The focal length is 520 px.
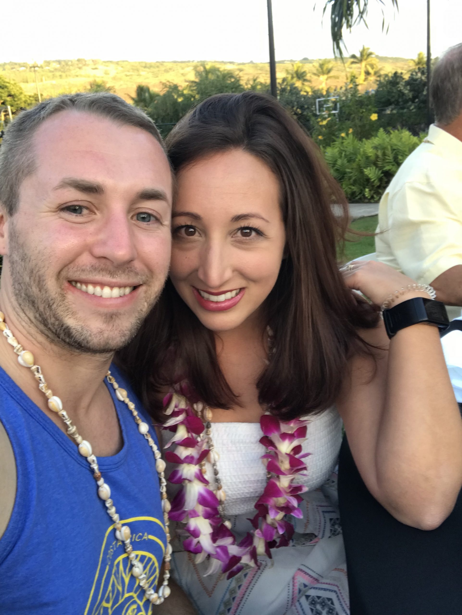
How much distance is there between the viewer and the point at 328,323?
2.12 m

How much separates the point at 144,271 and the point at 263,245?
512 millimetres

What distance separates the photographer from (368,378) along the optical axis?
2039 mm

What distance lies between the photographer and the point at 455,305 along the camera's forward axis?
3078mm

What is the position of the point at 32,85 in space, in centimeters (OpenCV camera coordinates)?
(-2106, -2357, 5553)

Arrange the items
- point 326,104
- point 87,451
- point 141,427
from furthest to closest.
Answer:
point 326,104 → point 141,427 → point 87,451

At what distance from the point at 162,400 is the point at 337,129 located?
14870 millimetres

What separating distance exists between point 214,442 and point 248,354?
0.41m

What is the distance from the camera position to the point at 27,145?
4.98 feet

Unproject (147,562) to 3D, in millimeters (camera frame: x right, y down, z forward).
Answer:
(-257, 789, 1615)

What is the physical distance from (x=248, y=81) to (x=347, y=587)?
27.3 m

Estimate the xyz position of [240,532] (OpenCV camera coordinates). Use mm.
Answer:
(38, 921, 2145)

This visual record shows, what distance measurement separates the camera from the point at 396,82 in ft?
86.1

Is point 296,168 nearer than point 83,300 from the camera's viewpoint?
No

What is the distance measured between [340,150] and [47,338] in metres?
12.5

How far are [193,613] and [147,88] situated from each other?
25255mm

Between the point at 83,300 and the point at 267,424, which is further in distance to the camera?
the point at 267,424

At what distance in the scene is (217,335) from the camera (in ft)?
7.53

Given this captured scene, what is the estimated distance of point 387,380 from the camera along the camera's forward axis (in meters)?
1.92

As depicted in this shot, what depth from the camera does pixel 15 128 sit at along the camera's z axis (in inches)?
63.6

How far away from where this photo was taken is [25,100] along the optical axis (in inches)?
1369

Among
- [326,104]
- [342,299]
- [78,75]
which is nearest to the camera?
[342,299]

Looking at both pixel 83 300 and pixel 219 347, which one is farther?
pixel 219 347
